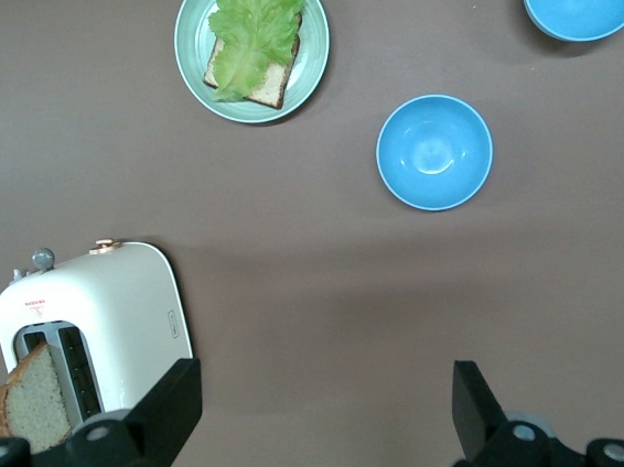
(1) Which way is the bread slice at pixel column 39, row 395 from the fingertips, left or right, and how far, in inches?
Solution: 12.7 in left
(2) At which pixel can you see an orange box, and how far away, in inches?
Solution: I'd need a view that shows the orange box, and this one doesn't.
